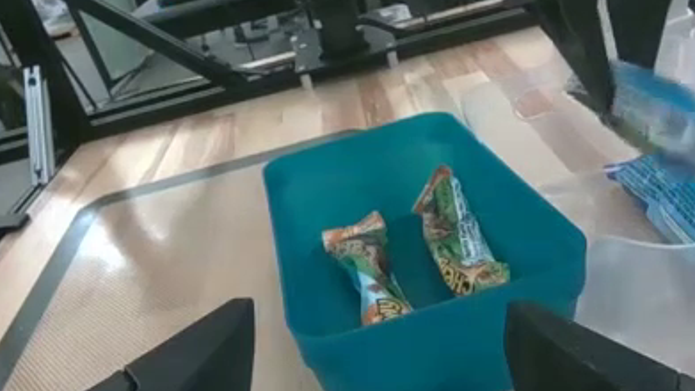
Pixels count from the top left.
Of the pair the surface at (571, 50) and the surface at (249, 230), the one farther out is the surface at (249, 230).
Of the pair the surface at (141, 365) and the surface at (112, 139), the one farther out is the surface at (112, 139).
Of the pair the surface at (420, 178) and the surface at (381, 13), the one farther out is the surface at (381, 13).
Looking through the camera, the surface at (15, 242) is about 53.3 centimetres away.
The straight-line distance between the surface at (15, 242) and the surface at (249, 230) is 25.7 centimetres.
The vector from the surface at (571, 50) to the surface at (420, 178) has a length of 13.2 centimetres.
